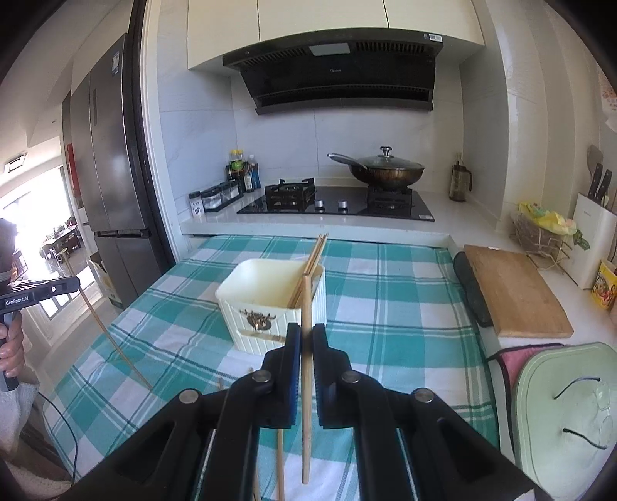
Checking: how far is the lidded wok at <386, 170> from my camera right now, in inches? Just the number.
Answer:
29.6
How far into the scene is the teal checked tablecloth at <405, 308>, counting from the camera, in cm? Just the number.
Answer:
46.9
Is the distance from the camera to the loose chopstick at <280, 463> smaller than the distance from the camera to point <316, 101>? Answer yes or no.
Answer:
Yes.
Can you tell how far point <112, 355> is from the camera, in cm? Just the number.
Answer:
37.9
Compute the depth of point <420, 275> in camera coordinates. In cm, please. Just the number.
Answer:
56.0
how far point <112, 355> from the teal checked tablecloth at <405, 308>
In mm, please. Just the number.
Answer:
671
